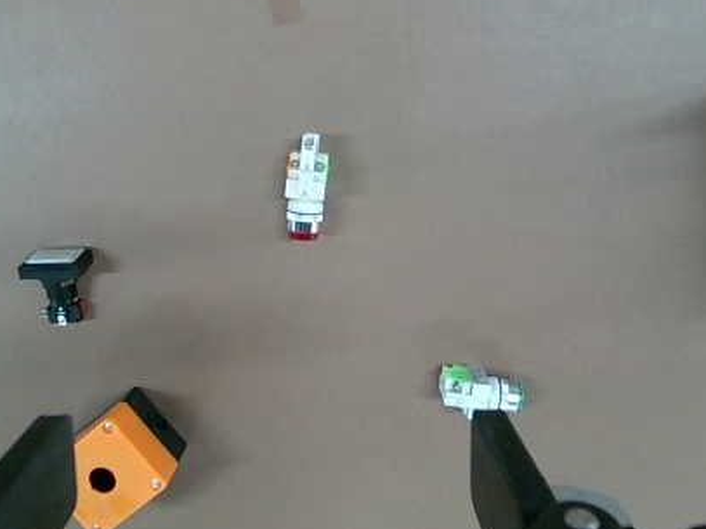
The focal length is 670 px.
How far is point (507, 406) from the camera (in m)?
0.523
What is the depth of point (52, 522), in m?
0.138
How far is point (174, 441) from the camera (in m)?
0.561
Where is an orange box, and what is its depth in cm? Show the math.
Position in the image: (125, 462)
Edge pixels: (87, 429), (148, 501)
Span in pixels = √((148 − 87)² + (501 − 429)²) = 94 px
Real span ≈ 7.4 cm
Distance from the camera = focal length × real span / span in pixels = 670 × 7.4 / 94 = 52.7 cm
